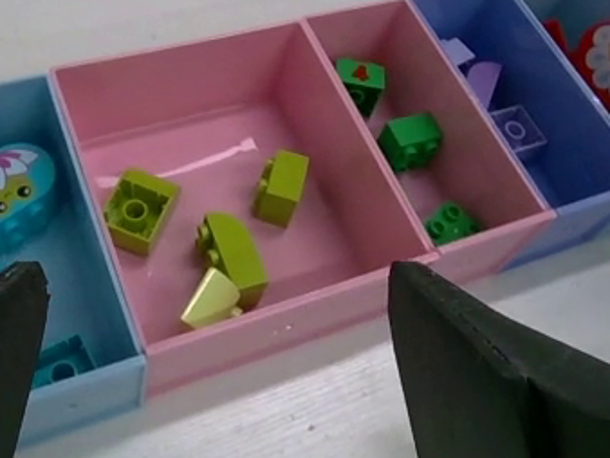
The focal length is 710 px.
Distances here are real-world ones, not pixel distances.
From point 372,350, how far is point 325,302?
7.8cm

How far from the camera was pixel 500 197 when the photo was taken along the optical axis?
0.409 m

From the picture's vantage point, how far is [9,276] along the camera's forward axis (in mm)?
128

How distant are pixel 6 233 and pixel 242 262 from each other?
0.124m

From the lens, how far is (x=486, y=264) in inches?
16.06

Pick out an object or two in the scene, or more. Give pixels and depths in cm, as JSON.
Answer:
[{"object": "bins", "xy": [199, 361], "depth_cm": 33.7}]

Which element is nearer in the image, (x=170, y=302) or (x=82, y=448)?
(x=82, y=448)

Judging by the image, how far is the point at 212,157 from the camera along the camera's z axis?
433mm

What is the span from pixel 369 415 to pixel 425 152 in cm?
16.4

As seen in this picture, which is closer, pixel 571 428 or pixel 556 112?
pixel 571 428

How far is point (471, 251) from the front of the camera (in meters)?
0.370

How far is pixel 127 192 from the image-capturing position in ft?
1.284

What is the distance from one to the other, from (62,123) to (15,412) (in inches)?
9.57

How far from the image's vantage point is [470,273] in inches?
16.33

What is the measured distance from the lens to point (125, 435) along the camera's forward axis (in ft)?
1.140

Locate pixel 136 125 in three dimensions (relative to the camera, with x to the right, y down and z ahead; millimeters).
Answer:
(-104, -63, 423)

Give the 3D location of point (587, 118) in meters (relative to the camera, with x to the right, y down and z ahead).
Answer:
(0.168, -0.067, 0.436)

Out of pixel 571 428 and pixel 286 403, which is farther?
pixel 286 403
